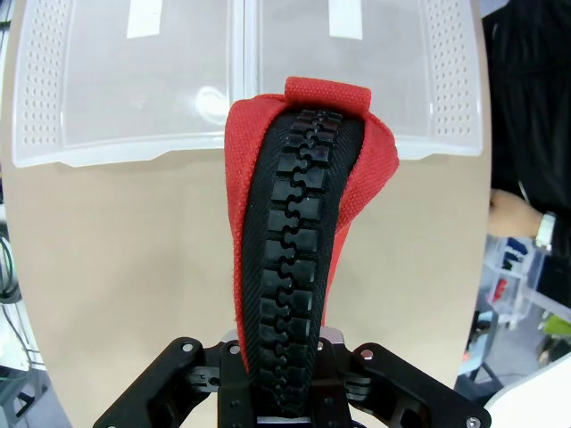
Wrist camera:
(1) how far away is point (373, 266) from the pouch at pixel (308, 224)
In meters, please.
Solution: About 0.295 meters.
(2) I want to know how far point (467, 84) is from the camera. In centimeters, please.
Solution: About 25.4 centimeters.
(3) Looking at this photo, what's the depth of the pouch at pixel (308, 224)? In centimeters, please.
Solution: About 7.2 centimeters.
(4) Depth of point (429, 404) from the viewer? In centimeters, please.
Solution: About 7.6 centimeters.
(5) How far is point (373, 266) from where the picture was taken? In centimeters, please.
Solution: About 34.7 centimeters.
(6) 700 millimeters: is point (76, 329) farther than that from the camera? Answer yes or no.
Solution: No.
